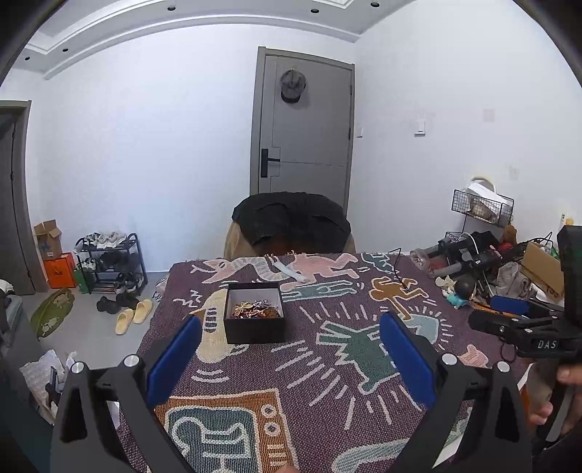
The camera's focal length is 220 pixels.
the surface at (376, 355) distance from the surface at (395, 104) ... 61.5 in
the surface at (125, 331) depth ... 46.3 in
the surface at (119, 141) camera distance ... 50.7 in
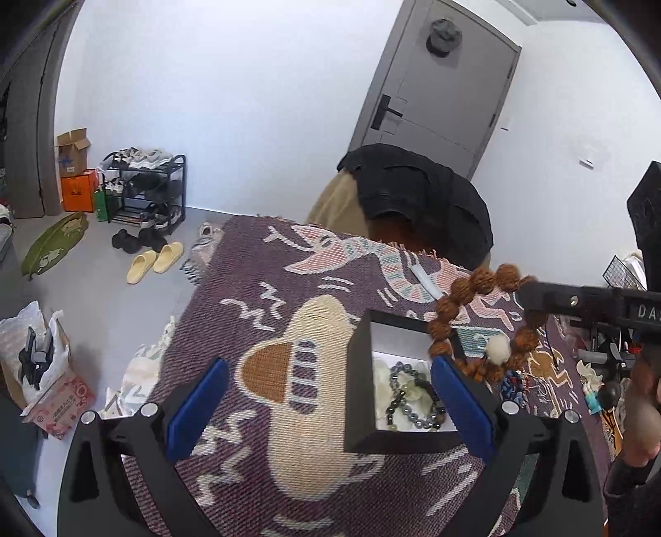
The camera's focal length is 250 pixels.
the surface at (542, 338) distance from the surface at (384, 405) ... 17.9 in
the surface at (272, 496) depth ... 5.1 in
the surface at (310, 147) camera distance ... 55.6 in
